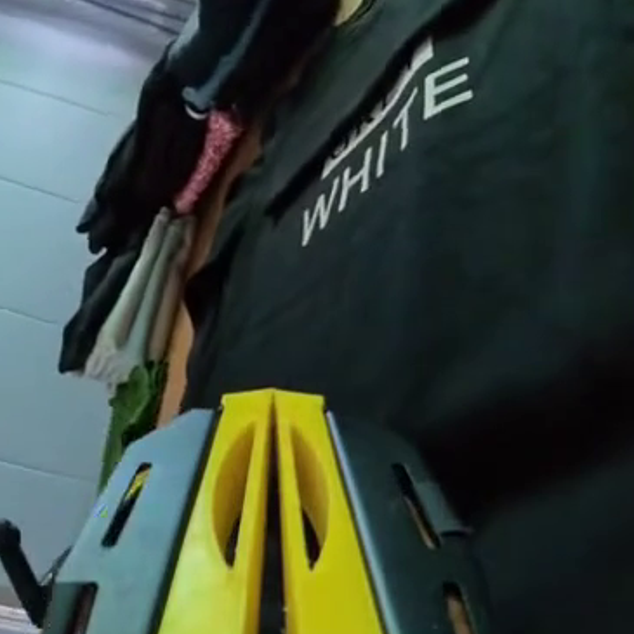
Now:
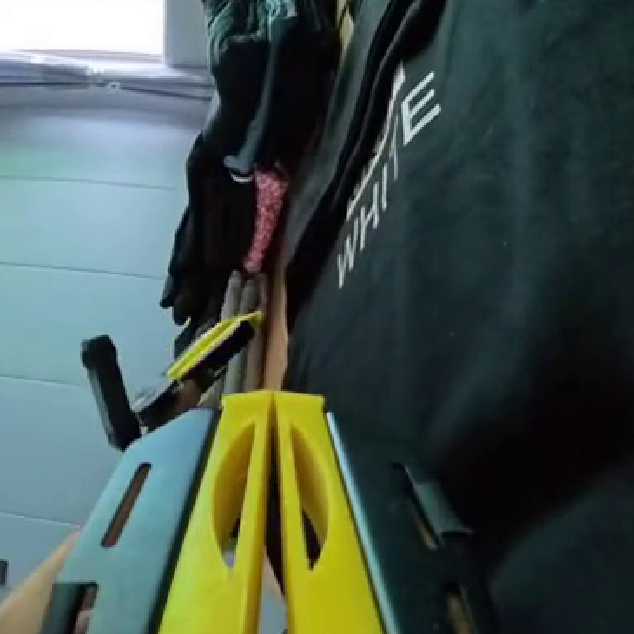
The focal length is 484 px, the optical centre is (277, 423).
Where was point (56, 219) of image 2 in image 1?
out of view
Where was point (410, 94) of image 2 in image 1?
[436, 72]
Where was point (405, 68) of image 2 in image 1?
[433, 46]
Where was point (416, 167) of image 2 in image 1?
[435, 144]
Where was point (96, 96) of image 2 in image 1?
[50, 0]
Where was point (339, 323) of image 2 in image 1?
[299, 280]
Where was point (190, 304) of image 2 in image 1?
[109, 234]
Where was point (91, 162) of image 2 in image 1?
[29, 68]
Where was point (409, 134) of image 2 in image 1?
[430, 110]
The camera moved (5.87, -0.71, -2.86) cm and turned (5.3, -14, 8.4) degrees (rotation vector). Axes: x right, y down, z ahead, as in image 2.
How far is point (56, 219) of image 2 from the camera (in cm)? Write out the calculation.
Match in image 1: out of view, so can't triangulate
Depth ≈ 275.4 cm
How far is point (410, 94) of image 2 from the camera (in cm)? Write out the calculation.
Match in image 1: (436, 72)
Lens distortion: too large to triangulate
Depth ≈ 34.8 cm
